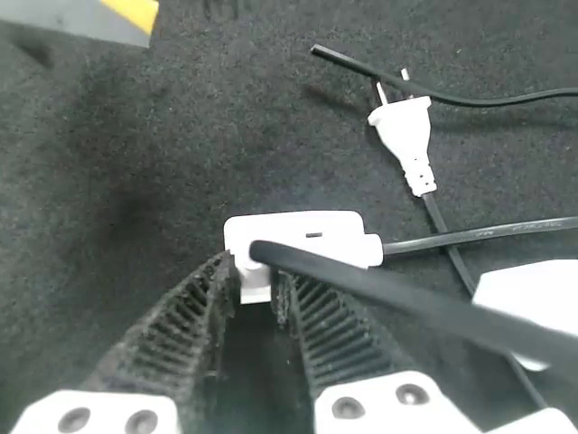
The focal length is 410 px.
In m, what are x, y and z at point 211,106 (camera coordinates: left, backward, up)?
(0.030, -0.170, 0.043)

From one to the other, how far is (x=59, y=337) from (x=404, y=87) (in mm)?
167

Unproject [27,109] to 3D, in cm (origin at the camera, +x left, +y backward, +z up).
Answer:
(10.1, -16.2, 4.0)

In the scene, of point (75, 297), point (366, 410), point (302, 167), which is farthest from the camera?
point (302, 167)

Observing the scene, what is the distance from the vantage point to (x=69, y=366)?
14.1 cm

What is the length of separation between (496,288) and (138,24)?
13.8 cm

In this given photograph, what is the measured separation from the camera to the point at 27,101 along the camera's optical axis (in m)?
0.16

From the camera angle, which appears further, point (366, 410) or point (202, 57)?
point (202, 57)

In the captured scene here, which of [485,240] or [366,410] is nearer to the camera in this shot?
[366,410]

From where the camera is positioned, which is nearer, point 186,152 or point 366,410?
point 366,410

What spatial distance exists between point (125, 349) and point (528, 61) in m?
0.20

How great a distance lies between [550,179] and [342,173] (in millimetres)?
90

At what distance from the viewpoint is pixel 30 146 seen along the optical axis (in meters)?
0.16

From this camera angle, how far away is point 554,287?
5.64 inches

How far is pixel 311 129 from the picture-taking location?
0.17 meters

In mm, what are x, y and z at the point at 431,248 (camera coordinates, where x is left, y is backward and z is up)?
(-59, -164, -15)

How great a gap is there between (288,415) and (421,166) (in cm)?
10.6

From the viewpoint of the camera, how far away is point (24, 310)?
144 millimetres

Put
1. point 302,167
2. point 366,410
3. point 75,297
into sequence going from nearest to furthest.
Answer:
1. point 366,410
2. point 75,297
3. point 302,167

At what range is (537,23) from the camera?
0.20 meters

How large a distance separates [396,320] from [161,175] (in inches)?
4.19

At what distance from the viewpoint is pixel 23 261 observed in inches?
5.84

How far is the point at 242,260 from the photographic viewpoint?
13.1 cm
